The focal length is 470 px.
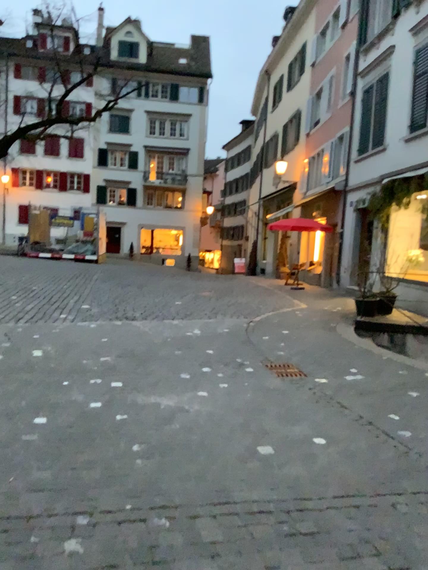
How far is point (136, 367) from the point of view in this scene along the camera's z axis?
4.97 m

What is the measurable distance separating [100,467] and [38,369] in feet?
6.89

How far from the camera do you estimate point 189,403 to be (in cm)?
405

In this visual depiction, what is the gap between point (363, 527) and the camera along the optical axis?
2350 mm

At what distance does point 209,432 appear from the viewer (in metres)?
3.43

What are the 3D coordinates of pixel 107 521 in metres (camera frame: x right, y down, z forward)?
(-0.50, 1.15, 2.21)

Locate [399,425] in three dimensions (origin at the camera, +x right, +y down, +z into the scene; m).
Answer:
(1.53, 1.21, 3.85)

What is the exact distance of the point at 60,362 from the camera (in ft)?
15.8

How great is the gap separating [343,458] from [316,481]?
1.42 ft

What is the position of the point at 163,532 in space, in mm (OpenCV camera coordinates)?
(-233, 1174, 2166)

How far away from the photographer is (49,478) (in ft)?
8.40

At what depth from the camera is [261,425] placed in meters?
3.66

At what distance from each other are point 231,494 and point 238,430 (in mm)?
967

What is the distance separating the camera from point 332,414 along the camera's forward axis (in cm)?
403

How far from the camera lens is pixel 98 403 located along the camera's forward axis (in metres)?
3.83

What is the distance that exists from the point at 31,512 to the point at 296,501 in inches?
53.7
